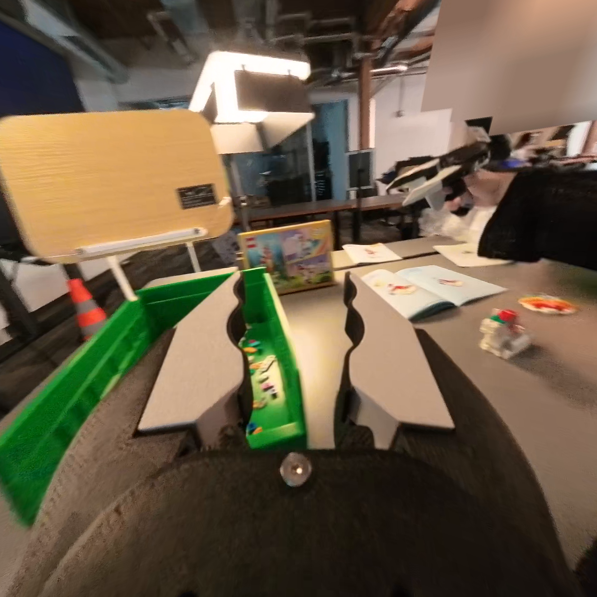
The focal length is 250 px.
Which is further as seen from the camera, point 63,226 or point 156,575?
point 63,226

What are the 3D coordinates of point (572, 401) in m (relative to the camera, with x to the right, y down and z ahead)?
(0.280, 0.105, 0.256)

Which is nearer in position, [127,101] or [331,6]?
[331,6]

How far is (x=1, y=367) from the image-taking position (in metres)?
1.867

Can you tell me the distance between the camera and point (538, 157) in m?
2.730

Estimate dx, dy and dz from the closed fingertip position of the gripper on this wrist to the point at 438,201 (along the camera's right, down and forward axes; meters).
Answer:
(0.247, -0.156, 0.290)

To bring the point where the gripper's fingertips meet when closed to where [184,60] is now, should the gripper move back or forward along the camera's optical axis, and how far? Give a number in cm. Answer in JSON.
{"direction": "forward", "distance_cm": 353.5}

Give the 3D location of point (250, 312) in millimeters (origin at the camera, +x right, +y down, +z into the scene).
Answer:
(-87, 25, 457)

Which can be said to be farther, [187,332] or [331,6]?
[331,6]

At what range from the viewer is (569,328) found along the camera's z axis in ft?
1.161

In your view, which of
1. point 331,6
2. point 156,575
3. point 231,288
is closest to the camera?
point 156,575

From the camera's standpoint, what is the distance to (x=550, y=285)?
0.468 m

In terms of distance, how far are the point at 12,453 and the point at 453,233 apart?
95.2cm

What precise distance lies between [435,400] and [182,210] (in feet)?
1.739

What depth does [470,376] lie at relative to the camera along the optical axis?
0.301 metres

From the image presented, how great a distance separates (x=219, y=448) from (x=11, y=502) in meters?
0.220

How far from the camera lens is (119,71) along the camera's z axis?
377.0cm

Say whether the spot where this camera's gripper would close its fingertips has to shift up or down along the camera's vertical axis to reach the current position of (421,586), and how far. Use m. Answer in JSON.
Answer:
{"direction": "down", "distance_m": 0.058}

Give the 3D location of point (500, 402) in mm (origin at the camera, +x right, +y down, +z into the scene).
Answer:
(213, 109, 264)

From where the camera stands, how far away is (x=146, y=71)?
3978mm

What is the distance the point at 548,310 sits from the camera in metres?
0.391

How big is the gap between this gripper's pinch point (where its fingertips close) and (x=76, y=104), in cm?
241.2

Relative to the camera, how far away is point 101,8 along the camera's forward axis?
3.027m

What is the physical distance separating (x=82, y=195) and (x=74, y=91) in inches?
77.49

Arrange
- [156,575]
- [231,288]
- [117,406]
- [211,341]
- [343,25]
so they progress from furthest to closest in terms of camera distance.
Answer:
[343,25]
[231,288]
[211,341]
[117,406]
[156,575]

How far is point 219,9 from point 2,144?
4.683 m

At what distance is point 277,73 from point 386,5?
4658 mm
